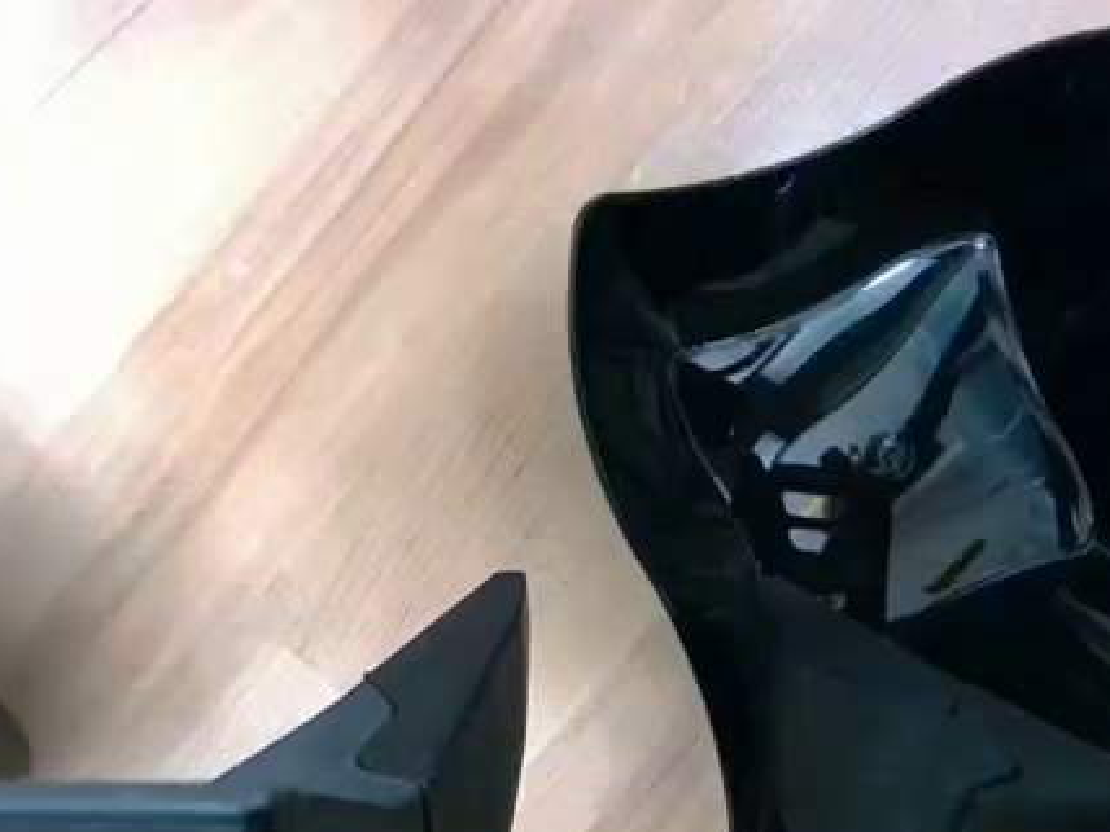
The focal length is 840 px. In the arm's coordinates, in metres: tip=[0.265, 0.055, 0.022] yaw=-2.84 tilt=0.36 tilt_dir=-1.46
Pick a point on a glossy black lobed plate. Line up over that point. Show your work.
Glossy black lobed plate: at (973, 403)
Going straight down, the gripper lands at: (632, 599)
Error right in the picture: about 0.050 m
Error up in the picture: about 0.029 m
Picture right, in the arm's axes = (cos(yaw), sin(yaw)) = (cos(-2.84), sin(-2.84)) = (-0.955, -0.297)
Picture up, in the arm's axes = (-sin(yaw), cos(yaw)) = (0.297, -0.955)
Move = error right * picture right + error up * picture up = 0.050 * (-0.955, -0.297) + 0.029 * (0.297, -0.955) = (-0.039, -0.043) m
Target = tip + move = (0.265, 0.055) + (-0.039, -0.043) = (0.226, 0.012) m
Length of the move = sqrt((-0.039)^2 + (-0.043)^2) = 0.058 m
Already lined up (within 0.02 m)? 0.058 >= 0.02, so no
